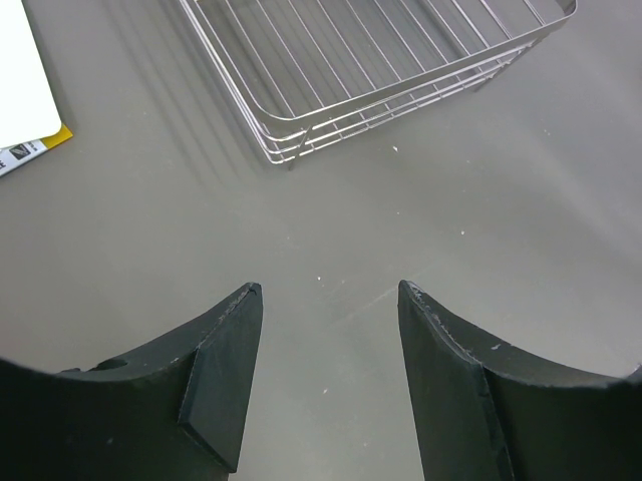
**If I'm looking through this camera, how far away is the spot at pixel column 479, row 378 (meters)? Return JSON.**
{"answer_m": 0.068}

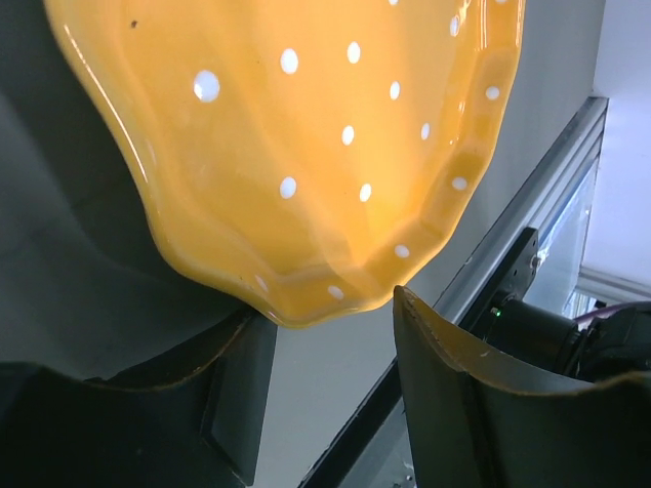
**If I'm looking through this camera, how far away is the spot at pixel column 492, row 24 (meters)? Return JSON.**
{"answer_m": 0.181}

